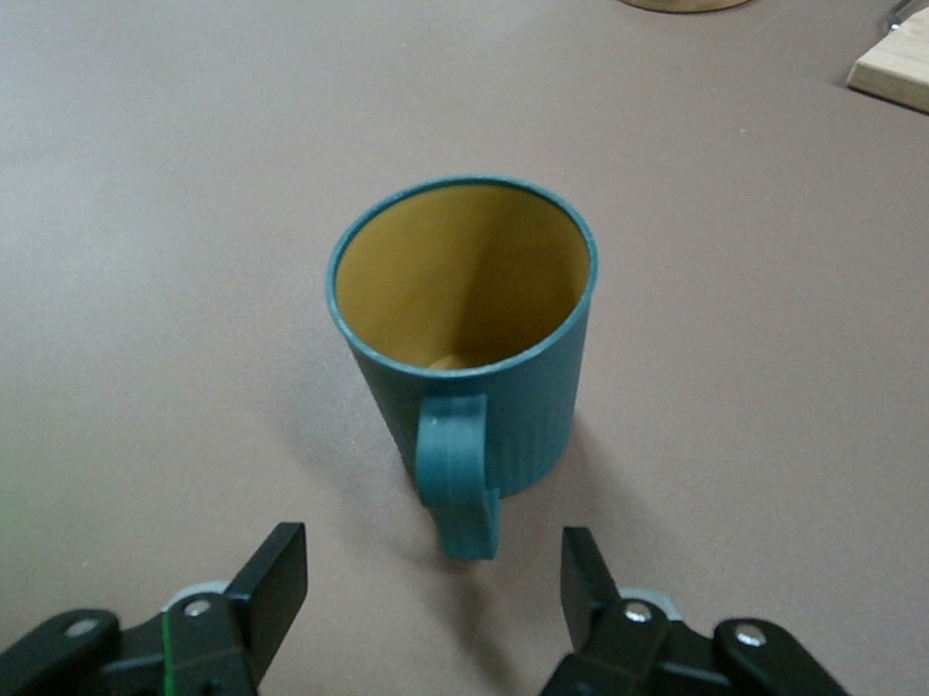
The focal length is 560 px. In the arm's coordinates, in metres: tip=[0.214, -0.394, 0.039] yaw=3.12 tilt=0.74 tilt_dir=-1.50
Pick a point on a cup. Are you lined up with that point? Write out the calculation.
Cup: at (459, 283)
Where the gripper would land if lowered straight down: (452, 605)
Gap right in the image: about 0.008 m
Gap up in the image: about 0.111 m
Image right, in the arm's axes = (cos(yaw), sin(yaw)) = (cos(3.12), sin(3.12)) = (-1.000, 0.022)
Image up, in the arm's axes = (-sin(yaw), cos(yaw)) = (-0.022, -1.000)
Move = gap right * image right + gap up * image up = 0.008 * (-1.000, 0.022) + 0.111 * (-0.022, -1.000) = (-0.010, -0.111) m
Target = tip + move = (0.214, -0.394) + (-0.010, -0.111) = (0.204, -0.505) m
Distance to move = sqrt((-0.010)^2 + (-0.111)^2) = 0.111 m
Lined up (within 0.02 m)? 0.111 >= 0.02, so no
